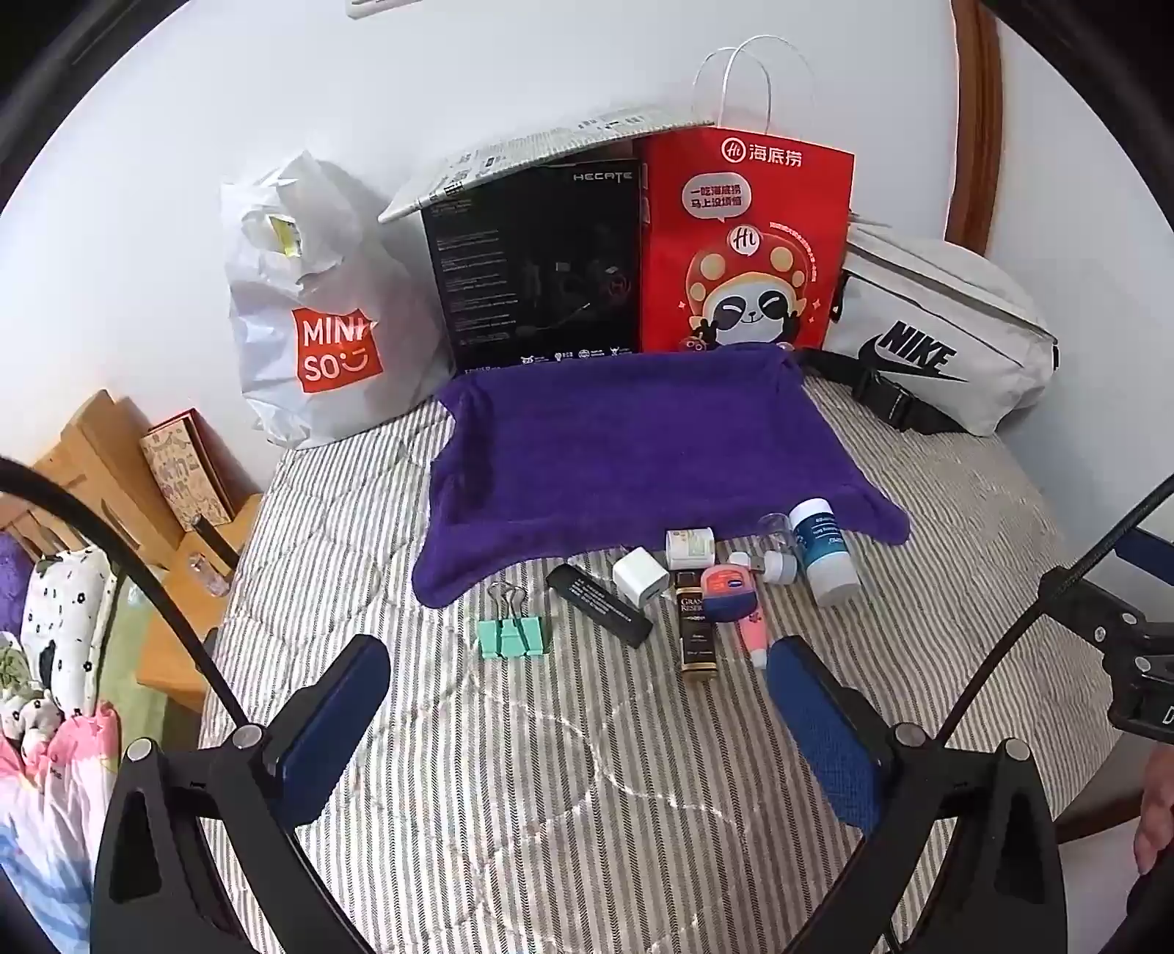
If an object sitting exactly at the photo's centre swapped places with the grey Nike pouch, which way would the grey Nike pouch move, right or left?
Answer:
Left.
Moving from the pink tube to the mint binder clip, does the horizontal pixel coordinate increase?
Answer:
No.
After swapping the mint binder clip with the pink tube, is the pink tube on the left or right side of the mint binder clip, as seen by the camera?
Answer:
Left.
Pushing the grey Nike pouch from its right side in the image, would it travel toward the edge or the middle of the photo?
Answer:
The middle.
